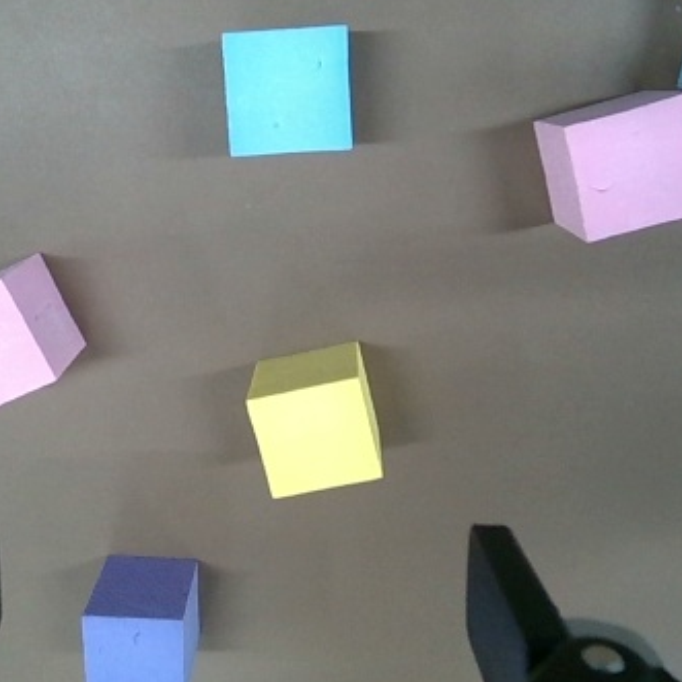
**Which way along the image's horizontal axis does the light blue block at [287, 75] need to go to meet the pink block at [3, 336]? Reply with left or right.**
left

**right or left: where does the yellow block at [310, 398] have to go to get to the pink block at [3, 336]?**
left

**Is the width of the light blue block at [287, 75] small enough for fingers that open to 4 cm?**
no

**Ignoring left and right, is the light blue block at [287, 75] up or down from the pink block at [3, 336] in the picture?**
up

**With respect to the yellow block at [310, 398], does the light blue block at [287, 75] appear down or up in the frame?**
up

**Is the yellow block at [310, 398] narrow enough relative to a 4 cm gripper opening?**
no

